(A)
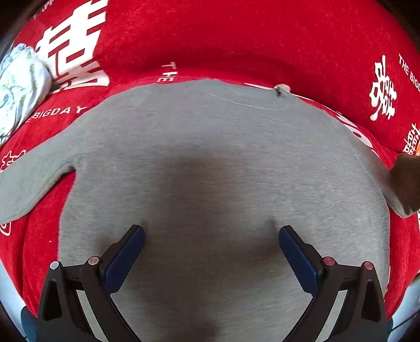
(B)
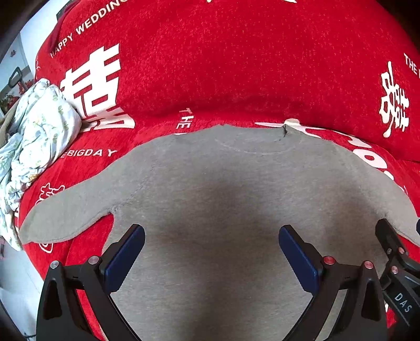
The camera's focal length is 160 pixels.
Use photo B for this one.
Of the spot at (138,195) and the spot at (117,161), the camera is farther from the spot at (117,161).
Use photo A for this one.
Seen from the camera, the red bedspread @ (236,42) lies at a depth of 212 millimetres.
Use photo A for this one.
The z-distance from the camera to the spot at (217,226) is 122 millimetres.
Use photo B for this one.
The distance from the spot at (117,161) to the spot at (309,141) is 382 millimetres.
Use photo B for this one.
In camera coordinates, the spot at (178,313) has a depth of 127 millimetres.
